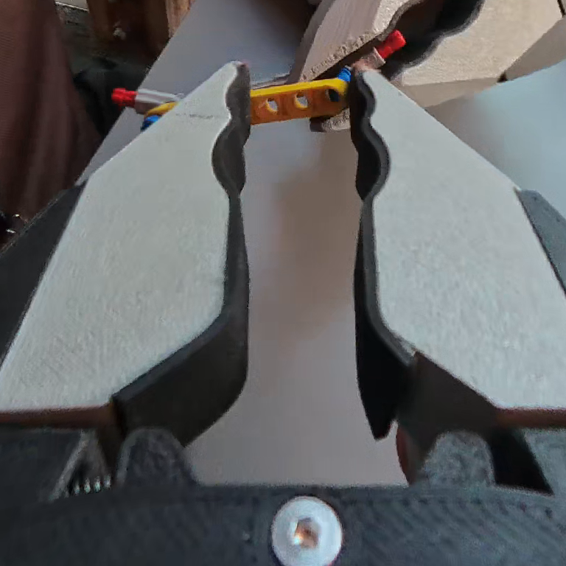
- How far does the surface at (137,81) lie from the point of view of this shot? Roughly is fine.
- 44 centimetres
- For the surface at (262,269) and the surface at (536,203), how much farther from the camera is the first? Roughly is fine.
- 12 centimetres
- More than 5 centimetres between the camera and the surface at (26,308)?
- yes
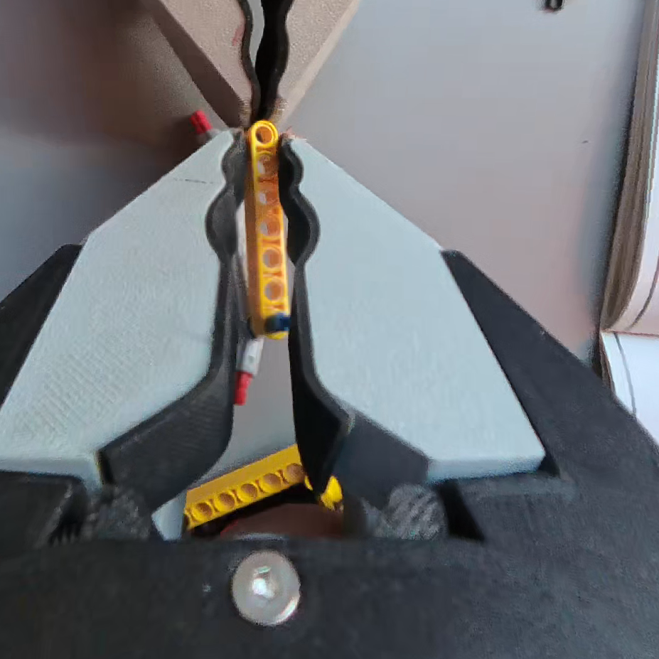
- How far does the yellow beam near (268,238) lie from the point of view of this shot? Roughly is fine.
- 14 centimetres
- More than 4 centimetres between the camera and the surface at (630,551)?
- yes
